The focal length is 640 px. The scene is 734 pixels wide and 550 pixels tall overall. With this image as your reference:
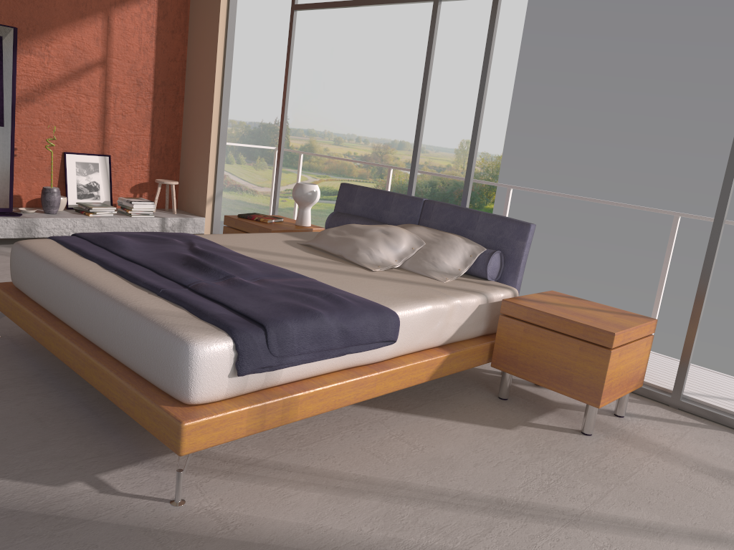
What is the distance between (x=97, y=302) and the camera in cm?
263

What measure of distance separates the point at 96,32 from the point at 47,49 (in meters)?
0.50

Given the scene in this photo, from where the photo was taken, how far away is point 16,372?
308 cm

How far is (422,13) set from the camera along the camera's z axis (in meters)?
22.7

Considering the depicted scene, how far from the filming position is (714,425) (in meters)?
3.55

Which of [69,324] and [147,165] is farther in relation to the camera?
[147,165]

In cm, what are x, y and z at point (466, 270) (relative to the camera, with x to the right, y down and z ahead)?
(59, -3, 378)

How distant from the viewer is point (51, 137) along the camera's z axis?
6076 millimetres

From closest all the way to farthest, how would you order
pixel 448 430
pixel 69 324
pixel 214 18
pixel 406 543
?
pixel 406 543 → pixel 69 324 → pixel 448 430 → pixel 214 18

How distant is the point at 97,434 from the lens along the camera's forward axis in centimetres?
260

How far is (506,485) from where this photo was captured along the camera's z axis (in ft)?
8.58

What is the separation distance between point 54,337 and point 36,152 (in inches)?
152

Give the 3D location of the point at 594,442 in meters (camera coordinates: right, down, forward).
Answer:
(1.12, 0.83, 3.12)

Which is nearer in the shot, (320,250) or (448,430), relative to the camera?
(448,430)

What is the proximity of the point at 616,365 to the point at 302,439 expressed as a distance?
1567mm

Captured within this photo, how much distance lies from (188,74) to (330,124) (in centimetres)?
1673

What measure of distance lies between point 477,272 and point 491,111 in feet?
69.6

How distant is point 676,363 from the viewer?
14.3ft

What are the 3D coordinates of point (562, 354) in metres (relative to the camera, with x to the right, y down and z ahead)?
(0.98, 0.40, 3.20)

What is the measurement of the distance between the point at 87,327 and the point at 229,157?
69.7 feet

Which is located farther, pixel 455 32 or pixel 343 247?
pixel 455 32

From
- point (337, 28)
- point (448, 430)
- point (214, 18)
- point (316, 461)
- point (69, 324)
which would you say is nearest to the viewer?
point (316, 461)

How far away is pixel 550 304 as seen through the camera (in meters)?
3.45
